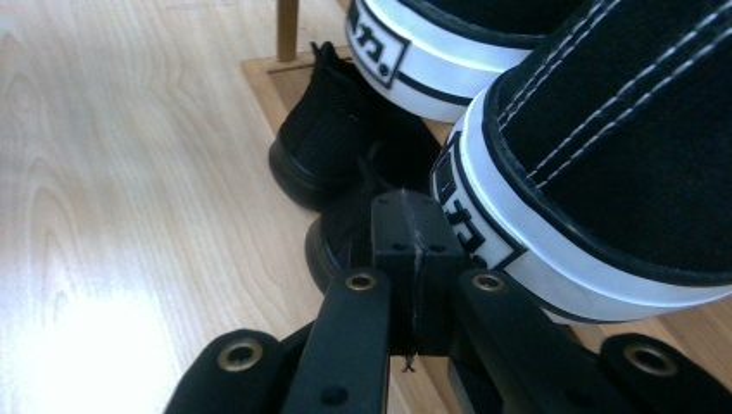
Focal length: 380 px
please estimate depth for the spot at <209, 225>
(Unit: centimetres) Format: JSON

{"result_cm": 29}

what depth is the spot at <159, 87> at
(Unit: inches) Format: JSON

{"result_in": 14}

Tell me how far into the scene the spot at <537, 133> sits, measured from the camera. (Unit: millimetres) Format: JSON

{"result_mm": 105}

